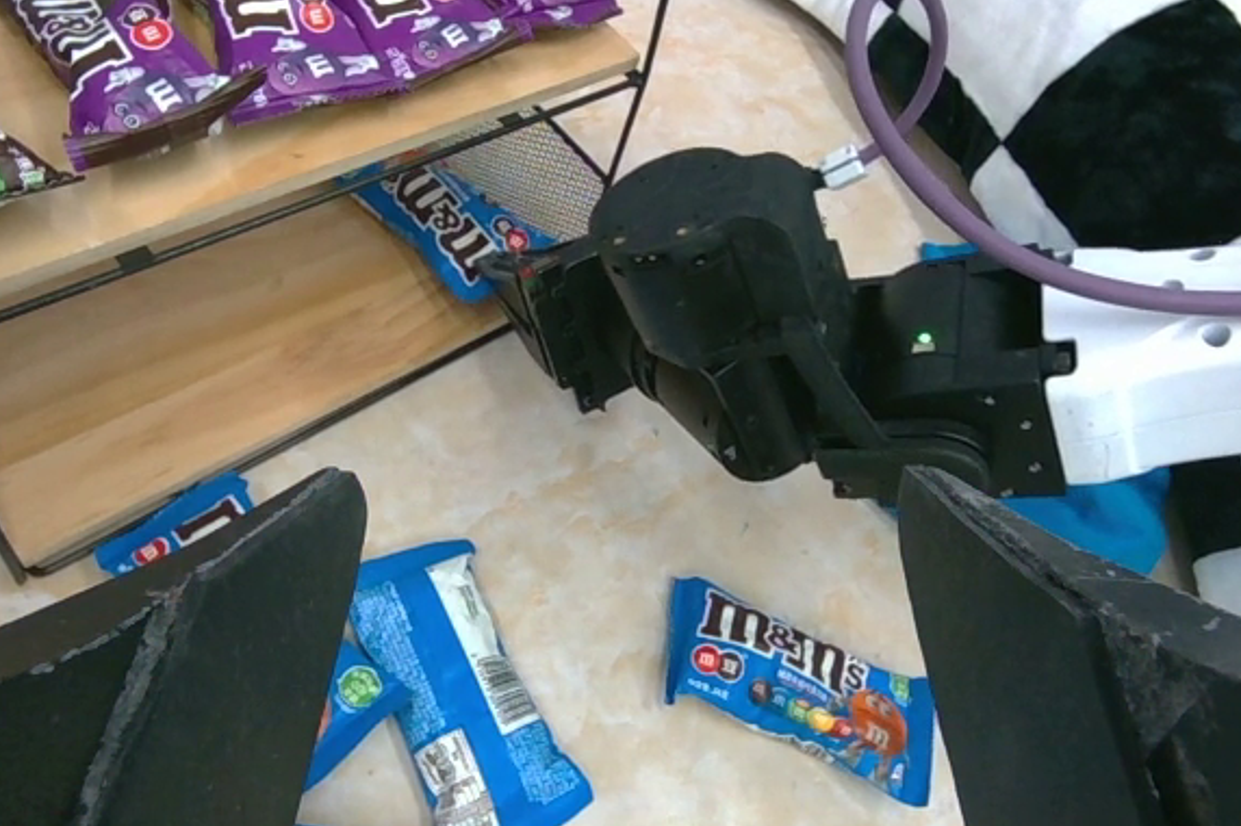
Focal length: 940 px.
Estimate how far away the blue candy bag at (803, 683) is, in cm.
41.6
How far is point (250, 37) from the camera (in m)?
0.315
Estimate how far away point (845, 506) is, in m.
0.508
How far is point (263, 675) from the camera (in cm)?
10.8
